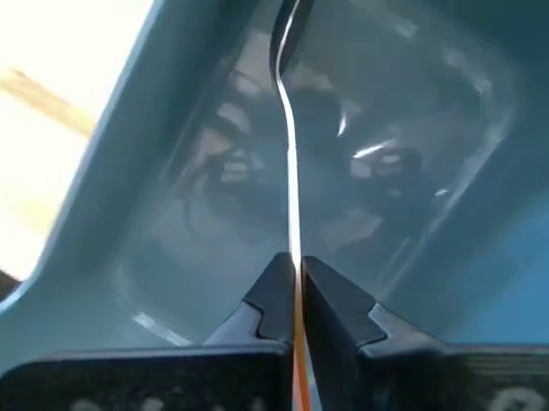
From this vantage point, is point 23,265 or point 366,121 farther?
point 23,265

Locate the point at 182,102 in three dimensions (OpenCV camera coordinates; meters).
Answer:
(-0.039, -0.044, 0.156)

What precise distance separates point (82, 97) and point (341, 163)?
0.118 meters

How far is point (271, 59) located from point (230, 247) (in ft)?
0.277

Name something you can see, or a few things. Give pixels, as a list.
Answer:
- blue bin (69, 263)

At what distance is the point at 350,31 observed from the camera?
146 millimetres

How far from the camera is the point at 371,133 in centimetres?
15.5

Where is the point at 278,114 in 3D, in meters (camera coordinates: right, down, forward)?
(0.002, -0.038, 0.156)

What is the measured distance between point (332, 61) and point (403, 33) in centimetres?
2.9

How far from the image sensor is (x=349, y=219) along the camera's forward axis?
165 millimetres

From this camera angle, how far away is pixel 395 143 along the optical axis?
155mm

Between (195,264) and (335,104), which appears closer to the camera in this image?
(335,104)

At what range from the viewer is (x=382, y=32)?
14.5cm

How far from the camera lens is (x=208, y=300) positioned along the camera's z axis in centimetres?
18.3

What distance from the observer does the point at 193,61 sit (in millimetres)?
146

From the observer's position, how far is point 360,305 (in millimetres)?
72

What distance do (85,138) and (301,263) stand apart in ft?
0.417

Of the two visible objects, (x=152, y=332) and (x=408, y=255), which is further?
(x=152, y=332)
